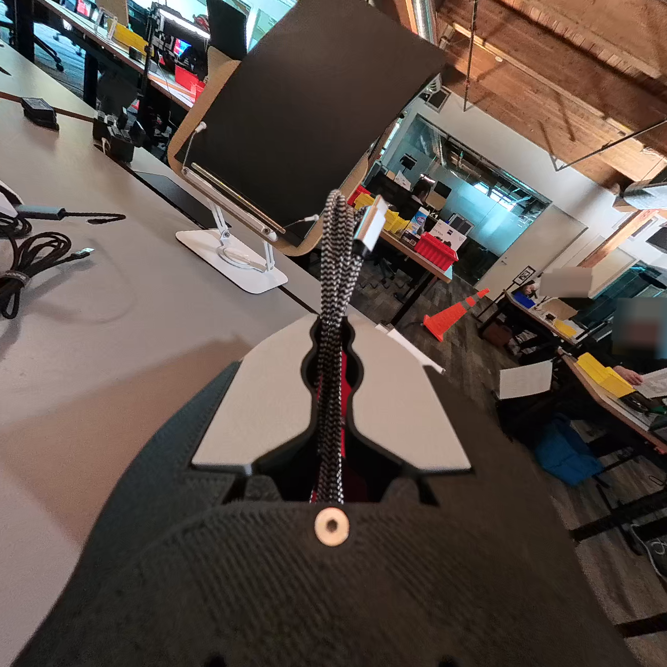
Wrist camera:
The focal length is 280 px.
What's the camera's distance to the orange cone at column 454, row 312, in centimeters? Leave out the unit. 301.4
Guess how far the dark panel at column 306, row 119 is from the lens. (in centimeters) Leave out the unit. 49.9
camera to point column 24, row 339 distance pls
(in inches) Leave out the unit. 11.8
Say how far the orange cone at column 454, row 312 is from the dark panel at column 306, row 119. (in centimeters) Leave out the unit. 286.2
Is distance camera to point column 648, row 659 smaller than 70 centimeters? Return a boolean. false
